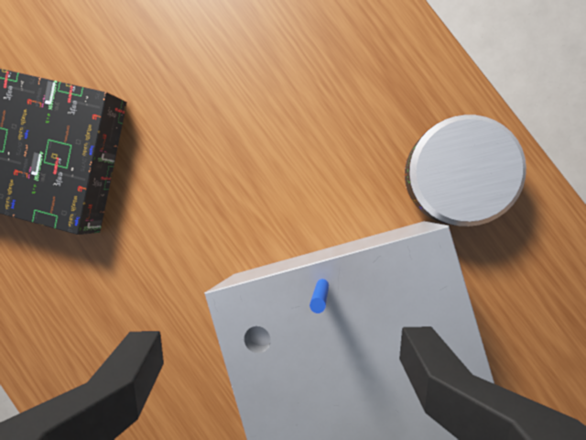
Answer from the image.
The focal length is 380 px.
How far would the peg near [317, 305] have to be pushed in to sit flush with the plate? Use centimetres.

5.5 cm

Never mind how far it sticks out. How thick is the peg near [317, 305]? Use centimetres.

0.9 cm

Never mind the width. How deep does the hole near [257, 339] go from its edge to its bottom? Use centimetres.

1.4 cm

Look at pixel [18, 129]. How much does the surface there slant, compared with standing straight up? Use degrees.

90 deg

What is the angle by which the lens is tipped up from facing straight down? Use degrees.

8 deg

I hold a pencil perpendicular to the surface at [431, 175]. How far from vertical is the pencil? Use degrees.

0 deg

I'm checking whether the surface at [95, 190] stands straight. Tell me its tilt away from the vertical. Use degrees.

0 deg

